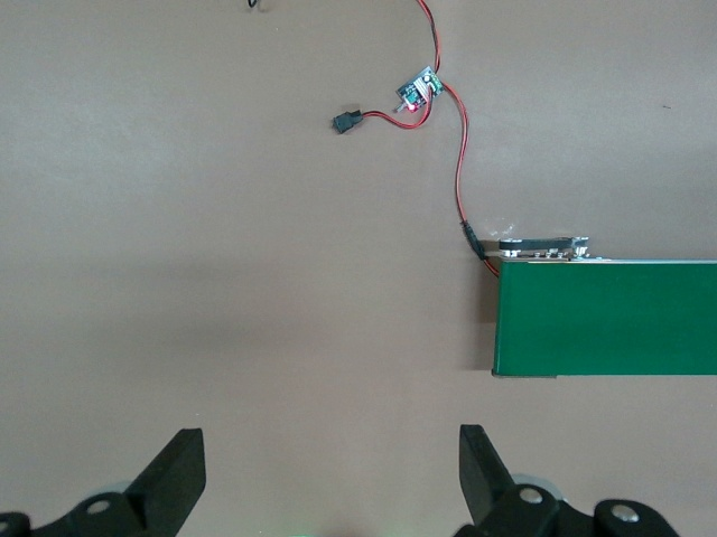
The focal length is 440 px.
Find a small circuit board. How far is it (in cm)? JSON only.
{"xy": [415, 94], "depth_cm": 55.1}
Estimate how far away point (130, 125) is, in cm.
56.6
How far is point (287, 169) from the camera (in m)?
0.58
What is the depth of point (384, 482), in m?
0.67
